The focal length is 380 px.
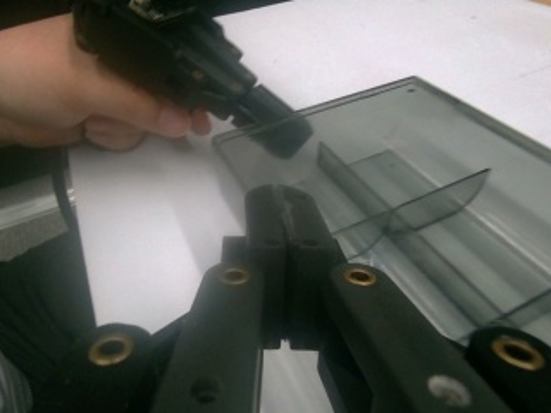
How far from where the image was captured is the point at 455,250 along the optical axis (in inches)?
7.32

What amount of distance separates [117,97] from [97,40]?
1.14 inches

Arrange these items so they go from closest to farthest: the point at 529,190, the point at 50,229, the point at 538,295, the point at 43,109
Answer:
the point at 538,295
the point at 43,109
the point at 529,190
the point at 50,229

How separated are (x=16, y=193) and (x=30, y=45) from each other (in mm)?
1267

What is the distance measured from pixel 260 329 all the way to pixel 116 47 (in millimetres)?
159

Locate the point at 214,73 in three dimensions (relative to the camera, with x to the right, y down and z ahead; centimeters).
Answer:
(-3.2, -6.9, 19.2)

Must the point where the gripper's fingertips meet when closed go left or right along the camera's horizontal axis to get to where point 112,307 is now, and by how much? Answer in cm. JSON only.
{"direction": "left", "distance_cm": 7.4}

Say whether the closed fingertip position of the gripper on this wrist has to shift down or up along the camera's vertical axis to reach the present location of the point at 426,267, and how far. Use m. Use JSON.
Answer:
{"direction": "down", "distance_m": 0.022}

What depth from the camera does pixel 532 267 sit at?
0.179 m

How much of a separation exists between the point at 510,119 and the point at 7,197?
4.630 ft

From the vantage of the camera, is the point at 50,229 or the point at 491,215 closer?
the point at 491,215

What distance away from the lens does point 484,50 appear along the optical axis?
0.343 m

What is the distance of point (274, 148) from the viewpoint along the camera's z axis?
0.209 metres

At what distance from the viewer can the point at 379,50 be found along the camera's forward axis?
34.8 centimetres

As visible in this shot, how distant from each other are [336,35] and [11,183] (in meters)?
1.312

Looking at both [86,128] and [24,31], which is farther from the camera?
[86,128]

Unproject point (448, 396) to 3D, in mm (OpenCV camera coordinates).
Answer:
(21, 23, 47)

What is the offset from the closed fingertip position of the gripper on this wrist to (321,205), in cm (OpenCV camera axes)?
(2.5, -0.7, 9.3)

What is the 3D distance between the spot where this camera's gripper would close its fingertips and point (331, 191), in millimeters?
106

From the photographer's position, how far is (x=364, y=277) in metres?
0.073

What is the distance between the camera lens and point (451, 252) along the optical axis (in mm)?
185

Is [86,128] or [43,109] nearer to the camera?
[43,109]

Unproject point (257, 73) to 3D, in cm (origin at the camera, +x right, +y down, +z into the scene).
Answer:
(-1.6, -11.4, 32.0)

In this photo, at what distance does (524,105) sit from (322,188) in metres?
0.173

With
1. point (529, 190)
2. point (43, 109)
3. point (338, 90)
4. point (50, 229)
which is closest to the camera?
point (43, 109)

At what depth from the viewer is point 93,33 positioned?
165 mm

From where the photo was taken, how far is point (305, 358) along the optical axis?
15.0 centimetres
